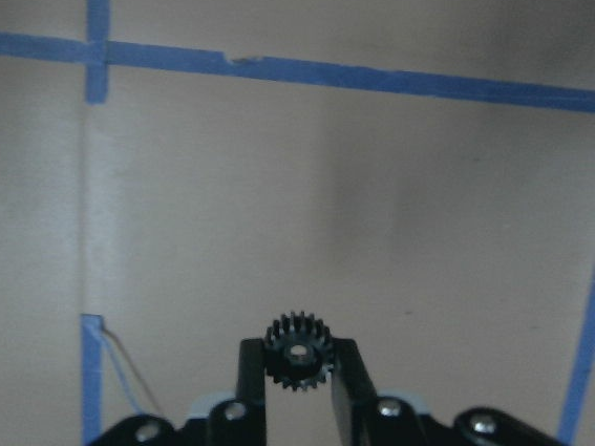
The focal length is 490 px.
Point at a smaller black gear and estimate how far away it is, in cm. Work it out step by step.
Location: (297, 341)
Opposite edges: (298, 315), (298, 387)
Size in the image = 387 − 315 = 72 px
Real size ≈ 2.3 cm
Depth = focal length × real size ÷ size in the image = 490 × 2.3 ÷ 72 = 15.7 cm
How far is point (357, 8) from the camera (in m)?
0.211
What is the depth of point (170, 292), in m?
0.236
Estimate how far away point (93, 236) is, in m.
0.229
